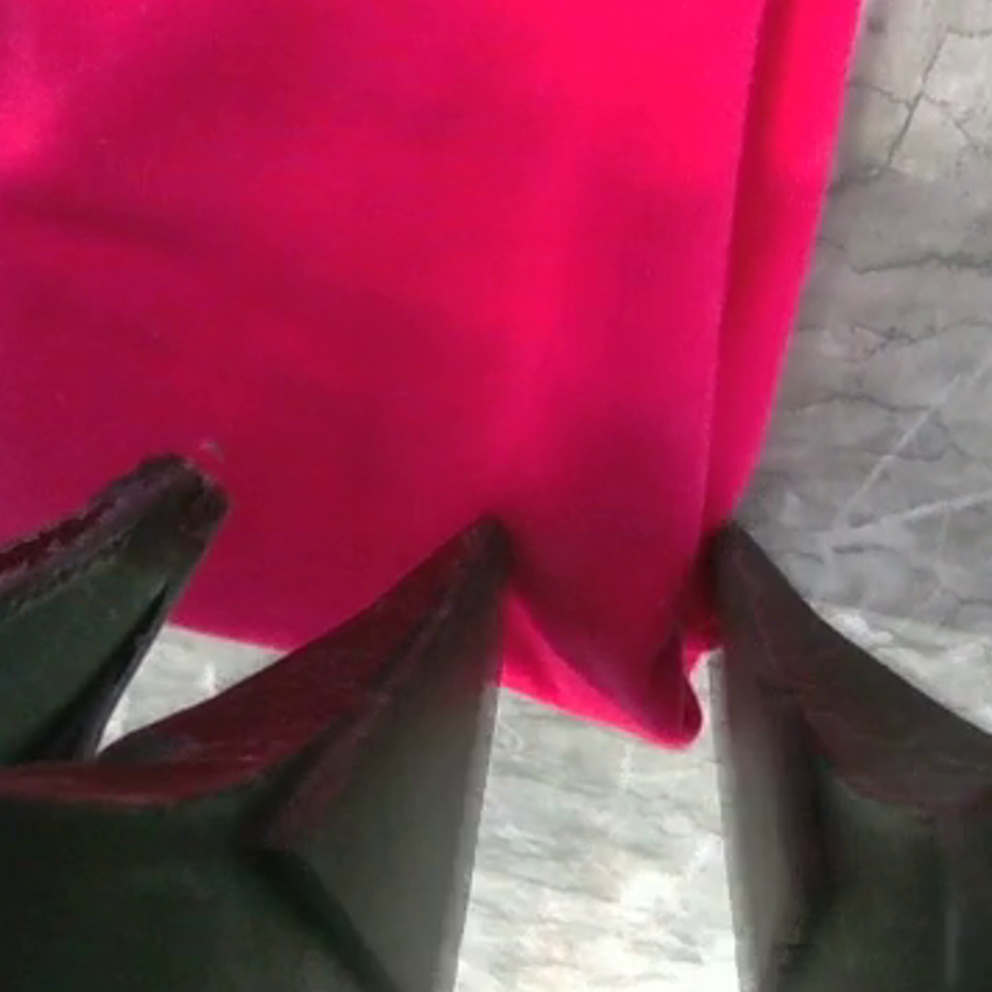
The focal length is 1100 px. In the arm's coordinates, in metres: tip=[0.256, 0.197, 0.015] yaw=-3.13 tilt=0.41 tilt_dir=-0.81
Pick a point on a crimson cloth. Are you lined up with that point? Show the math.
Crimson cloth: at (345, 124)
Spot straight below the gripper: (603, 549)
Offset right in the picture ≈ -0.028 m
Offset up in the picture ≈ 0.057 m
Picture right, in the arm's axes = (cos(yaw), sin(yaw)) = (cos(-3.13), sin(-3.13)) = (-1.000, -0.012)
Picture up, in the arm's axes = (-sin(yaw), cos(yaw)) = (0.012, -1.000)
Move = offset right * picture right + offset up * picture up = -0.028 * (-1.000, -0.012) + 0.057 * (0.012, -1.000) = (0.029, -0.057) m
New position = tip + move = (0.256, 0.197) + (0.029, -0.057) = (0.285, 0.140) m
Length of the move = sqrt(0.029^2 + (-0.057)^2) = 0.064 m
Lined up (within 0.02 m)? 0.064 >= 0.02, so no
